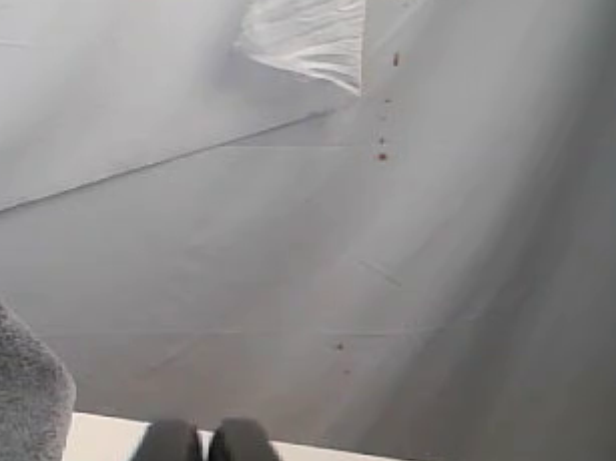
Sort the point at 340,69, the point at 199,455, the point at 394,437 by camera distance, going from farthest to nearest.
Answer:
the point at 394,437 → the point at 340,69 → the point at 199,455

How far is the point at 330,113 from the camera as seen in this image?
3.923ft

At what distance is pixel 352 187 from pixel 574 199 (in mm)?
269

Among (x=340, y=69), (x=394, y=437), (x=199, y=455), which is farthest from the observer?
(x=394, y=437)

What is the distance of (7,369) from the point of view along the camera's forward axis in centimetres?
44.3

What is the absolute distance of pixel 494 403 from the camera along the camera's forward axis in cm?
128.6

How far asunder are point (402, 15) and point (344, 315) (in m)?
0.368

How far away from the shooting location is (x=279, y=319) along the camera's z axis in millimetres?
1239

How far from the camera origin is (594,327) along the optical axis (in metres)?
1.277

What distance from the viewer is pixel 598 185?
1.248 metres

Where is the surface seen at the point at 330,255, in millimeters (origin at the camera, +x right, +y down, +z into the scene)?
(27, 31, 1228)

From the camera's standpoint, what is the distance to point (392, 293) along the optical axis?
1.246m

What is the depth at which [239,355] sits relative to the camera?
1245 mm

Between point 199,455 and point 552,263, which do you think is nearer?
point 199,455

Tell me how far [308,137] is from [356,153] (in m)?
0.062

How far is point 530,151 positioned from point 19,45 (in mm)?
622

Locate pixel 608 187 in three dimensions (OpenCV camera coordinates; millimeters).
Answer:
(358, -51, 1249)

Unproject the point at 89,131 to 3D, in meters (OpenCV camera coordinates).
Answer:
(-0.261, -0.120, 1.168)

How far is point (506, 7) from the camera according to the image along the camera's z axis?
1199mm

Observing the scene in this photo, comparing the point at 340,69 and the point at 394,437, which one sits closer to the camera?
the point at 340,69

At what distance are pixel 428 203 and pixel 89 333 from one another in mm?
450

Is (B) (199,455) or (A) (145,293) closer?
(B) (199,455)

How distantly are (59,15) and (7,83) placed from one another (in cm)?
10.2
